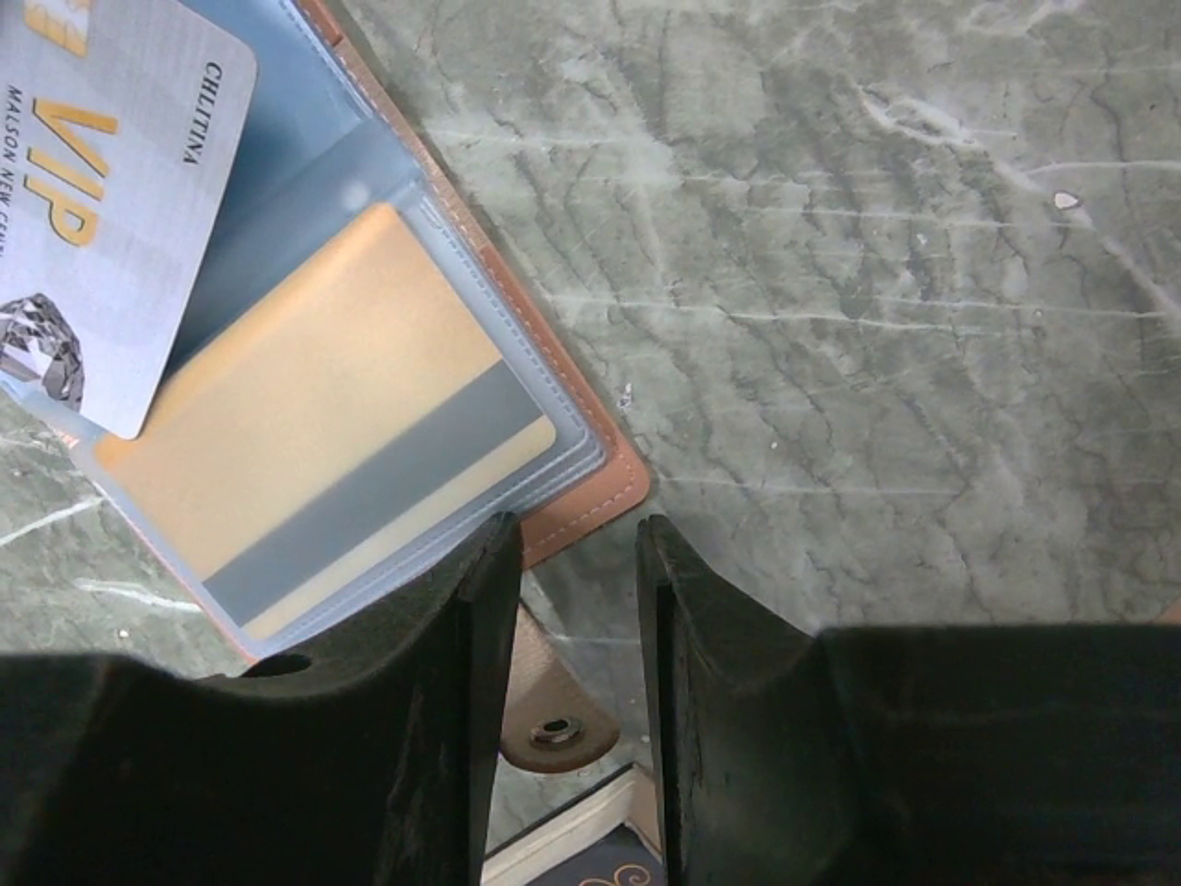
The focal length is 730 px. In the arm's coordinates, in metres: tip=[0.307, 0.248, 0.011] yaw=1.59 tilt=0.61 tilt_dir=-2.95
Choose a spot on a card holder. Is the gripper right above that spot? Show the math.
Card holder: pixel (371, 392)
Spot straight below the gripper: (589, 519)
Gap right in the picture ≈ -0.040 m
Gap up in the picture ≈ 0.028 m
Picture right, in the arm's axes = (cos(yaw), sin(yaw)) = (cos(1.59), sin(1.59)) = (-0.019, 1.000)
Picture up, in the arm's axes = (-sin(yaw), cos(yaw)) = (-1.000, -0.019)
Move = gap right × picture right + gap up × picture up = -0.040 × (-0.019, 1.000) + 0.028 × (-1.000, -0.019) = (-0.027, -0.041) m
Goal = tip + move = (0.307, 0.248) + (-0.027, -0.041) = (0.280, 0.207) m
Distance to move = √((-0.027)² + (-0.041)²) = 0.049 m
Lined up (within 0.02 m)? 0.049 ≥ 0.02, so no
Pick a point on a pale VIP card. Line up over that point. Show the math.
Pale VIP card: pixel (124, 93)
Spot straight below the gripper: (589, 519)
Gap right in the picture ≈ -0.068 m
Gap up in the picture ≈ 0.077 m
Picture right, in the arm's axes = (cos(yaw), sin(yaw)) = (cos(1.59), sin(1.59)) = (-0.019, 1.000)
Picture up, in the arm's axes = (-sin(yaw), cos(yaw)) = (-1.000, -0.019)
Move = gap right × picture right + gap up × picture up = -0.068 × (-0.019, 1.000) + 0.077 × (-1.000, -0.019) = (-0.076, -0.069) m
Goal = tip + move = (0.307, 0.248) + (-0.076, -0.069) = (0.231, 0.179) m
Distance to move = √((-0.076)² + (-0.069)²) = 0.103 m
Already lined up (within 0.02 m)? 0.103 ≥ 0.02, so no
